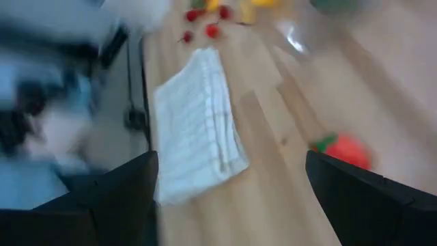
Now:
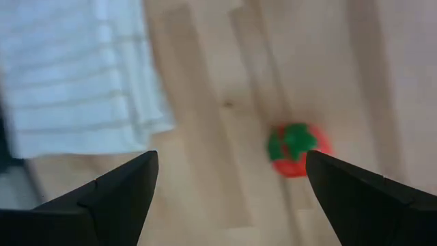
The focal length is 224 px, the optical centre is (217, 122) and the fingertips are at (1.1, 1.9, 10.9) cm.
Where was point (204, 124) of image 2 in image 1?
[269, 160]
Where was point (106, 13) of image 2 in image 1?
[211, 102]
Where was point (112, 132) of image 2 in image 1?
[207, 169]
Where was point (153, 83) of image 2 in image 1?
[234, 137]
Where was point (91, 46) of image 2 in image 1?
[202, 120]
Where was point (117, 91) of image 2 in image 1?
[211, 141]
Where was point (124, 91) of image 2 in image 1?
[215, 141]
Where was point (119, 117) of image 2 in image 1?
[211, 157]
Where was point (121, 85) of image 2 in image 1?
[214, 137]
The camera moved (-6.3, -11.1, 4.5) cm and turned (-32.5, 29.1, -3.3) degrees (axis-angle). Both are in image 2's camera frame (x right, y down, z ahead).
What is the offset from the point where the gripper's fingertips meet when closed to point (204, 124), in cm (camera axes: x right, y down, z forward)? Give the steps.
Match in image 1: (269, 160)
Lens distortion: small
Without the rotation = (269, 160) rotated by (32.5, -29.1, 3.3) degrees = (150, 24)
Disparity in y = 24 − 124 = -100 px
Pixels from centre = 24 − 122 = -98 px
Depth = (focal length × move down − pixels from centre × move ahead) ÷ disparity = (224 × (-11.1) − (-98) × 4.5) ÷ (-100) = (-2486.4 − (-441)) ÷ (-100) = -2045.4 ÷ (-100) = 20.5 cm
Right of the camera = (x − centre x) × depth ÷ focal length = (204 − 217) × 20.5 ÷ 224 = -1.2 cm
Down from the camera = (y − centre y) × depth ÷ focal length = (124 − 122) × 20.5 ÷ 224 = 0.2 cm
Offset = (right, down, depth) − fingertips = (-1.2, 0.2, 20.5) − (1.1, 1.9, 10.9) = (-2.3, -1.7, 9.6) cm
Between the fingers? no
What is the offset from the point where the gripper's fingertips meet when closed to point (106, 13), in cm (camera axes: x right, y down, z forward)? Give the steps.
Match in image 1: (211, 102)
Lens distortion: small
Without the rotation = (211, 102) rotated by (32.5, -29.1, 3.3) degrees = (65, -80)
Disparity in y = -80 − 13 = -93 px
Pixels from centre = -80 − 122 = -202 px
Depth = (focal length × move down − pixels from centre × move ahead) ÷ disparity = (224 × (-11.1) − (-202) × 4.5) ÷ (-93) = (-2486.4 − (-909)) ÷ (-93) = -1577.4 ÷ (-93) = 17.0 cm
Right of the camera = (x − centre x) × depth ÷ focal length = (106 − 217) × 17.0 ÷ 224 = -8.4 cm
Down from the camera = (y − centre y) × depth ÷ focal length = (13 − 122) × 17.0 ÷ 224 = -8.3 cm
Offset = (right, down, depth) − fingertips = (-8.4, -8.3, 17.0) − (1.1, 1.9, 10.9) = (-9.5, -10.2, 6.1) cm
Between the fingers? no
